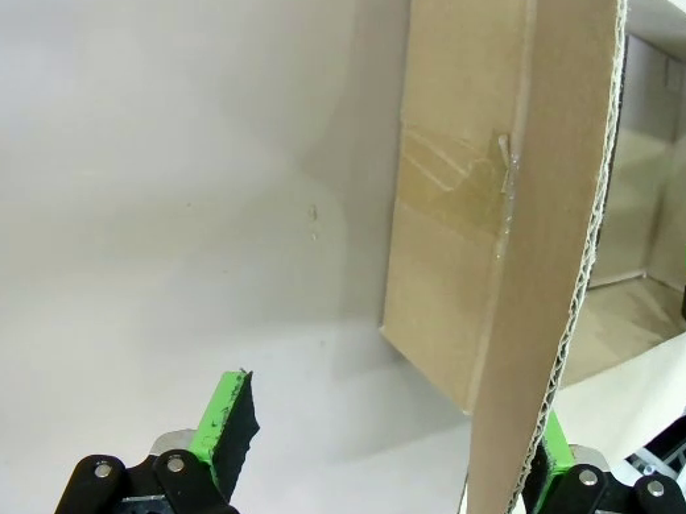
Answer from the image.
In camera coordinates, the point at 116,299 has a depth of two hundred forty-two millimetres.
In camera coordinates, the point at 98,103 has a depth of two hundred twelve millimetres.
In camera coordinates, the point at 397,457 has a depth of three hundred eighty-two millimetres.
